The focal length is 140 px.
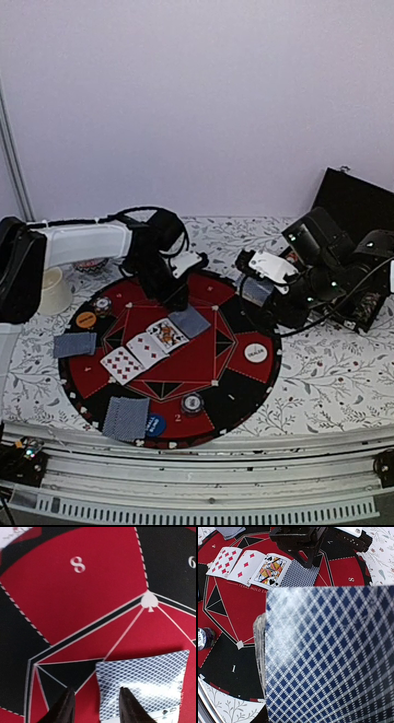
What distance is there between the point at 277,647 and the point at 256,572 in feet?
0.84

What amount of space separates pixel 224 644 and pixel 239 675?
0.203 ft

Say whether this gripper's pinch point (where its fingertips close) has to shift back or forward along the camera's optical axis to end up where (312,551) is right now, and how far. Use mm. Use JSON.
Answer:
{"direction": "forward", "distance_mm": 94}

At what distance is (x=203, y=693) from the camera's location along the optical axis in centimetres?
23.1

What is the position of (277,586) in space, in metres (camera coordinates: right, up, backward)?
(-0.038, 0.075, -0.263)

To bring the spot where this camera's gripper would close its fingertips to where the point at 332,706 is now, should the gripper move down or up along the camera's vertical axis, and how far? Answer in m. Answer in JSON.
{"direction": "up", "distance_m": 0.022}

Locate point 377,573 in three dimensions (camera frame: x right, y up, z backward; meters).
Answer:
(0.205, 0.133, -0.296)

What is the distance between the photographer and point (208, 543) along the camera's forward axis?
0.914 ft

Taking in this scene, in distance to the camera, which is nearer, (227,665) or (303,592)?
(303,592)

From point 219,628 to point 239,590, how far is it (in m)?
0.08

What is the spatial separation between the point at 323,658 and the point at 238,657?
8.90 inches

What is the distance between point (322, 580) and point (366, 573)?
119 mm

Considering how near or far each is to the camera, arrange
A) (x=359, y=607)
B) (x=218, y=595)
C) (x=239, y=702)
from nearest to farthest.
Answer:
(x=359, y=607), (x=239, y=702), (x=218, y=595)

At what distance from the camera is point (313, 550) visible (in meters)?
0.18

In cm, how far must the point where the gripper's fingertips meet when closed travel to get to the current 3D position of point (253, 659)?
16.5

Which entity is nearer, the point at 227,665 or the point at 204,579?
the point at 227,665

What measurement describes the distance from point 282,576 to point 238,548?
0.464ft

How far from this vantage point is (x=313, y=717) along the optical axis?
47 millimetres

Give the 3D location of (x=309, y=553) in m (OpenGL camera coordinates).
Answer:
(0.020, 0.110, -0.195)

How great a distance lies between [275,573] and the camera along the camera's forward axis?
0.26 meters

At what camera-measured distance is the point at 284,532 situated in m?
0.17

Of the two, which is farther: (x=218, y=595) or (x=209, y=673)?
(x=218, y=595)

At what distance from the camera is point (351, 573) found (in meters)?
0.28

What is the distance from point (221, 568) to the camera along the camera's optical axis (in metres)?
0.26

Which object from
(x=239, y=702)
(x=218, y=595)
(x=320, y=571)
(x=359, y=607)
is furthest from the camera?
(x=320, y=571)

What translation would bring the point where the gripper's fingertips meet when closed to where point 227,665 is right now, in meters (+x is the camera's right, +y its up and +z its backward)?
(-0.134, -0.021, -0.135)

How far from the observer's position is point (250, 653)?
0.775 ft
